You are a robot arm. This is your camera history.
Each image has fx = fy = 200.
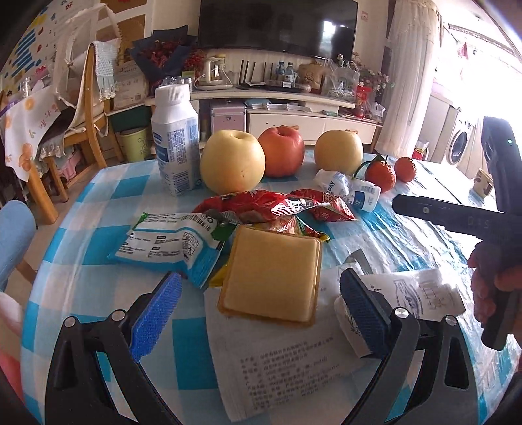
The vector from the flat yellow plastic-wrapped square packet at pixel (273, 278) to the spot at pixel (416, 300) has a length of 10.3 centimeters.
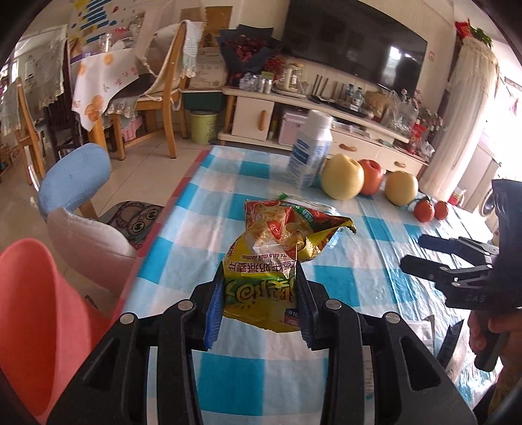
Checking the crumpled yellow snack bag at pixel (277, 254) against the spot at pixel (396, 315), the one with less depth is the spot at pixel (396, 315).
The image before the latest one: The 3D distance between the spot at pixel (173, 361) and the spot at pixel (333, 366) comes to 10.8 centimeters.
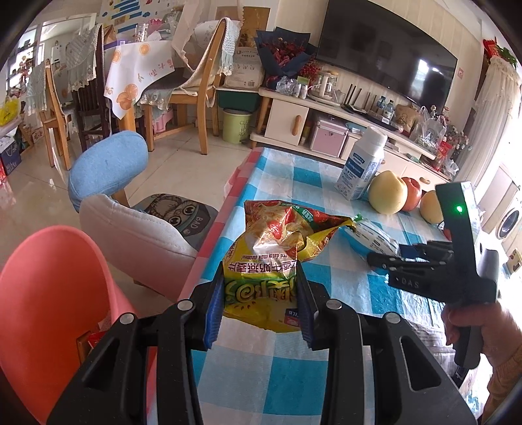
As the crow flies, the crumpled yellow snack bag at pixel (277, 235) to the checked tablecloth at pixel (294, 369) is 12.9 centimeters.
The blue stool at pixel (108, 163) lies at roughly 34.5 centimeters from the camera.
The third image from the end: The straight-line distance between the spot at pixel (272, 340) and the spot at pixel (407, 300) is 9.2 centimeters.
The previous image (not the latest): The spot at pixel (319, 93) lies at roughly 133.3 centimeters from the camera.
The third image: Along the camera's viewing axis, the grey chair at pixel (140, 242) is 20.5 centimeters out.
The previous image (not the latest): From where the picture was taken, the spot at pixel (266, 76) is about 114.0 centimeters away.
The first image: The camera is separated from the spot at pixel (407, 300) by 9.8 centimeters.
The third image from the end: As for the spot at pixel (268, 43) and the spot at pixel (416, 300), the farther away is the spot at pixel (268, 43).
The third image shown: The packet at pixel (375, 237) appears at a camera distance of 23.5 centimeters.
